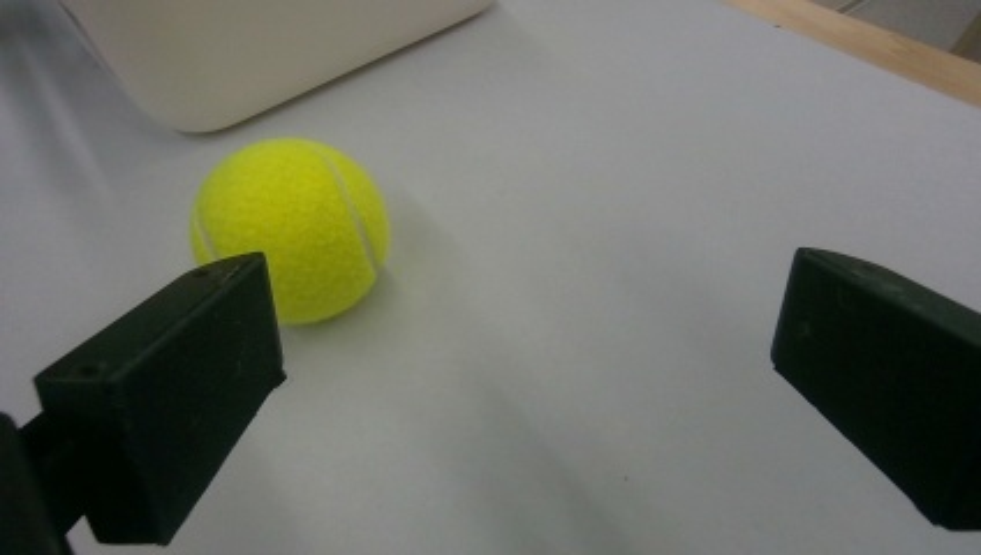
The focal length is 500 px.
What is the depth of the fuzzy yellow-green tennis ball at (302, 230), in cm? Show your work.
Real size ~ 6.4 cm
Endpoints: (215, 167), (374, 282)
Size in pixels = sqrt((374 - 215)**2 + (282 - 167)**2) = 196 px
Depth = focal length * real size / size in pixels = 500 * 6.4 / 196 = 16.3 cm
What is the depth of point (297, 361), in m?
0.191
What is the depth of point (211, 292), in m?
0.074
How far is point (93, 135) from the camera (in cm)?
27.6
